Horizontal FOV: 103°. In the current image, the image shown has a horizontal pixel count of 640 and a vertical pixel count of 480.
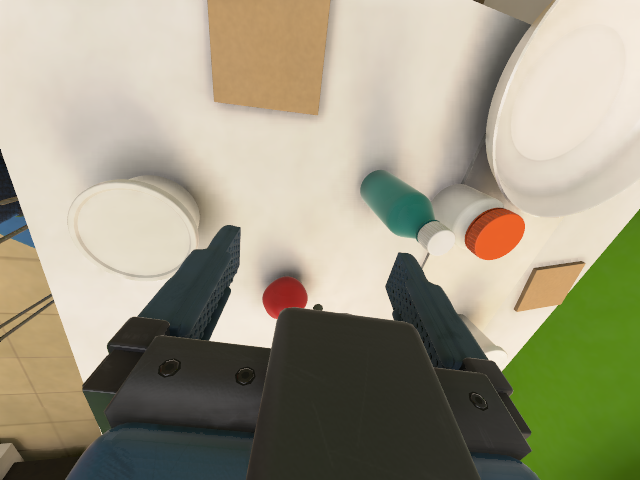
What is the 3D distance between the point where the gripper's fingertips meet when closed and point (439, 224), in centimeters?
10.8

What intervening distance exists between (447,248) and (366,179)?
0.439 ft

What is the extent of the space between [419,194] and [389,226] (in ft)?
0.129

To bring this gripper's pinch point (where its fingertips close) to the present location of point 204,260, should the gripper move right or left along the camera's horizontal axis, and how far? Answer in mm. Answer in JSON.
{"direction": "left", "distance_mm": 50}

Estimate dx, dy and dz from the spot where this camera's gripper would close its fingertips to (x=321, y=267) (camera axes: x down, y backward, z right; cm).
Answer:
(2.8, -20.7, 0.4)

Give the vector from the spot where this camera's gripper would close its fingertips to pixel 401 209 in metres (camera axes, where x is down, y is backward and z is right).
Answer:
(-0.039, -0.070, 0.074)

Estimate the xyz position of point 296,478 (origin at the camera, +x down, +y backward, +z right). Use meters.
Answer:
(0.028, -0.030, -0.003)

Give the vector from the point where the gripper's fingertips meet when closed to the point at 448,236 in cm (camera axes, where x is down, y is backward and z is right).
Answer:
(-1.4, -3.8, 10.1)

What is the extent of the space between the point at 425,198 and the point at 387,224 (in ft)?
0.134

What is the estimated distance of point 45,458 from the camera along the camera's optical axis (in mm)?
1687

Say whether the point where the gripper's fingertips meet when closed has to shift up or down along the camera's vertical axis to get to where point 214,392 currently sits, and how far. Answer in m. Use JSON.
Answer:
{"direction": "down", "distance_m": 0.023}

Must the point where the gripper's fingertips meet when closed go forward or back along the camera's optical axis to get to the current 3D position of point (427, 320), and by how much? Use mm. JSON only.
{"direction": "back", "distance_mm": 50}

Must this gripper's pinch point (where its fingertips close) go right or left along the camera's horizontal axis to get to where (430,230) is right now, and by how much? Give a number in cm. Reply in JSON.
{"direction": "right", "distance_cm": 8.8}

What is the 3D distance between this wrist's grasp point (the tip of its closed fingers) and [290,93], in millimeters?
178

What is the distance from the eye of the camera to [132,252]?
0.244m

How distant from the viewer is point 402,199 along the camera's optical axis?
23.0cm

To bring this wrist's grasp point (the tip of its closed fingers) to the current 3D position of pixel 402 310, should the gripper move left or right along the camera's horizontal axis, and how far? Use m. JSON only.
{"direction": "right", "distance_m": 0.046}

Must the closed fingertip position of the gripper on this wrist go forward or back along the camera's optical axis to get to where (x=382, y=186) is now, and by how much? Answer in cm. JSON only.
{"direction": "forward", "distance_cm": 10.7}

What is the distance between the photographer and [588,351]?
2.788 feet

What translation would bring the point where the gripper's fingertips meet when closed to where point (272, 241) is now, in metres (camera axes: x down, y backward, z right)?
(-0.010, -0.172, -0.060)
